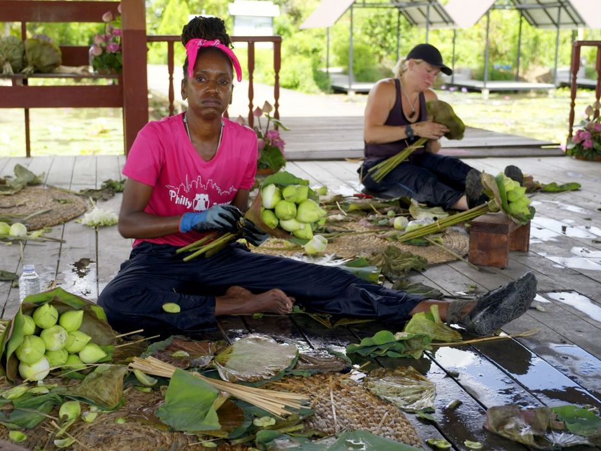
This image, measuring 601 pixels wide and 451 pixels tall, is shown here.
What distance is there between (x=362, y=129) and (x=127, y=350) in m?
6.55

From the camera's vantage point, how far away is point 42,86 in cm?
693

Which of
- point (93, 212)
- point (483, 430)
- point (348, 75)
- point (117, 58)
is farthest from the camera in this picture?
point (348, 75)

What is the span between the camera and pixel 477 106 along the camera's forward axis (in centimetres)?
1617

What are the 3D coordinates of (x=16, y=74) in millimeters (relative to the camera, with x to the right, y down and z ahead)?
(-2461, -1308, 6965)

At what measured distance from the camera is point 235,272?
311 cm

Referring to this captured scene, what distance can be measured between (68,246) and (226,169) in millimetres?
1551

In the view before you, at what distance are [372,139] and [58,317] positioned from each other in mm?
3134

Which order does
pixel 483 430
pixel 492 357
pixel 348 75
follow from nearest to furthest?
pixel 483 430
pixel 492 357
pixel 348 75

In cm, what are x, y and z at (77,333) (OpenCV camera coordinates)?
(-68, 33, 245)

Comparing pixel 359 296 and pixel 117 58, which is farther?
pixel 117 58

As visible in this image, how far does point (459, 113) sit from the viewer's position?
1481 cm

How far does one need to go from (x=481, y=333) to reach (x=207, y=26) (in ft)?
4.92

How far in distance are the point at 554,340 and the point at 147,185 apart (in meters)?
1.56

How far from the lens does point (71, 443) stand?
2.05 meters

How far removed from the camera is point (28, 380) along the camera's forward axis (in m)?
2.36

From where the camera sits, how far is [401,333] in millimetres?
2844

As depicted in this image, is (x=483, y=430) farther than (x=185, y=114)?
No

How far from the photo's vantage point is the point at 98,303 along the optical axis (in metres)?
2.93

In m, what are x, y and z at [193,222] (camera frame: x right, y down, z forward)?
(-0.37, -0.01, 2.82)

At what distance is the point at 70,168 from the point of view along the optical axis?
684cm

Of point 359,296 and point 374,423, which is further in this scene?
point 359,296

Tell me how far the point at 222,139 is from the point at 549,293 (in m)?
1.54
